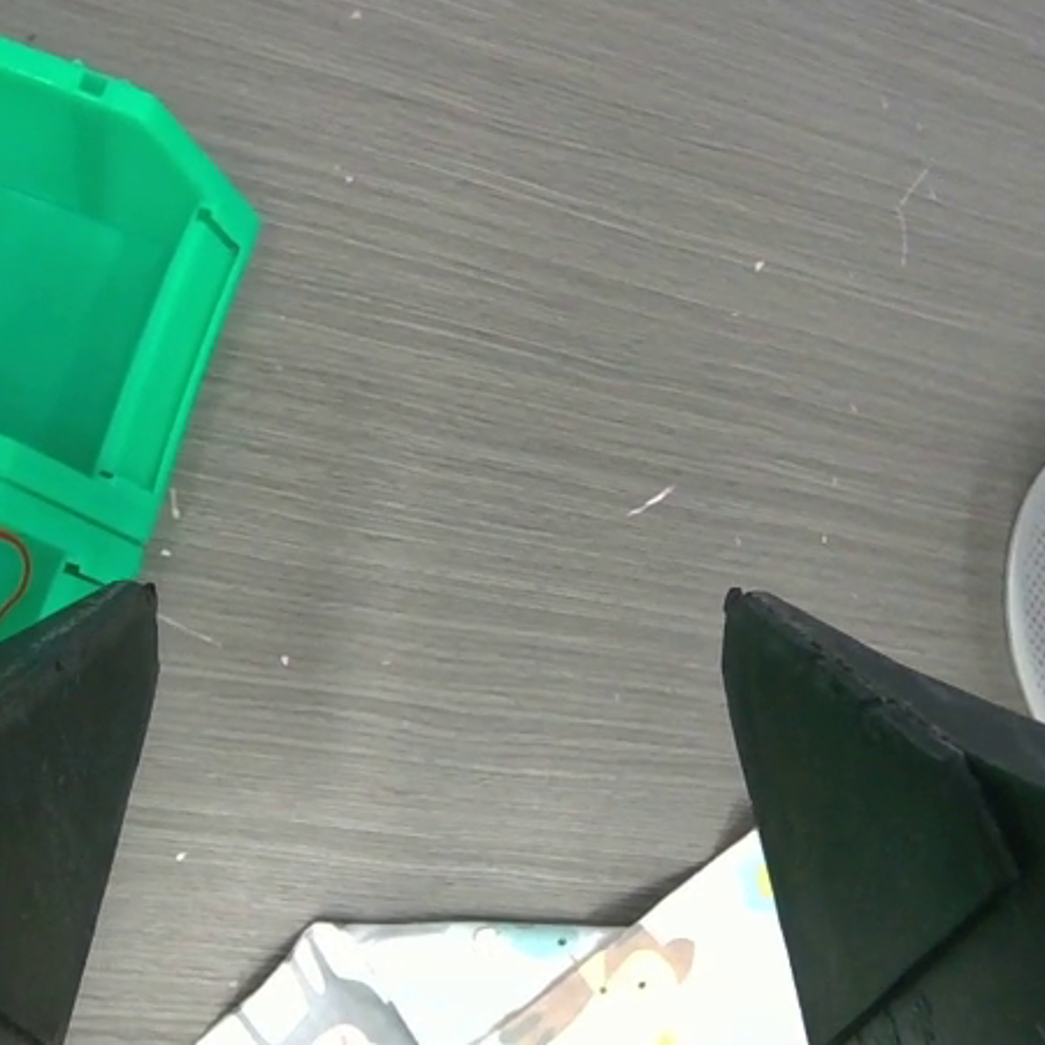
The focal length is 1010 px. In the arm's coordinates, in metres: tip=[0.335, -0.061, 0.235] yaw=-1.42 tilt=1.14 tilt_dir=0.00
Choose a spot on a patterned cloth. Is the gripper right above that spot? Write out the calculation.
Patterned cloth: at (676, 981)
Where the gripper would land: (251, 687)
Error right in the image ≈ 0.152 m
Error up in the image ≈ -0.102 m
Image right, in the arm's axes = (cos(yaw), sin(yaw)) = (cos(-1.42), sin(-1.42)) = (0.150, -0.989)
Image up, in the arm's axes = (-sin(yaw), cos(yaw)) = (0.989, 0.150)
Move = error right · image right + error up · image up = 0.152 · (0.150, -0.989) + (-0.102) · (0.989, 0.150) = (-0.078, -0.166) m
Target = tip + move = (0.335, -0.061) + (-0.078, -0.166) = (0.257, -0.227) m
Distance to move = √((-0.078)² + (-0.166)²) = 0.183 m
Lined up (within 0.02 m)? 0.183 ≥ 0.02, so no
